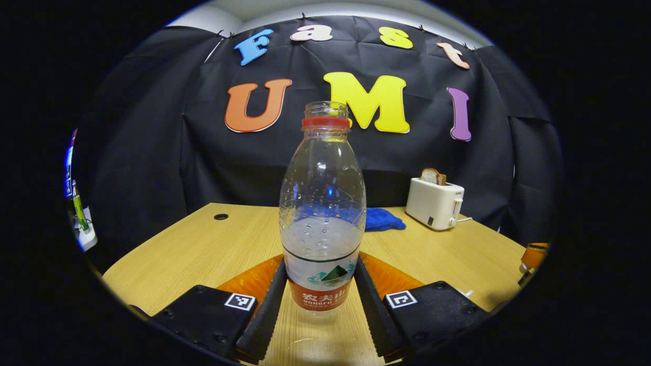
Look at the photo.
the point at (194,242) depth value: 298 millimeters
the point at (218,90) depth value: 555 millimeters
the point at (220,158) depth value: 597 millimeters
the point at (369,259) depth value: 121 millimeters
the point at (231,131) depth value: 587 millimeters
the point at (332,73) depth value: 559 millimeters
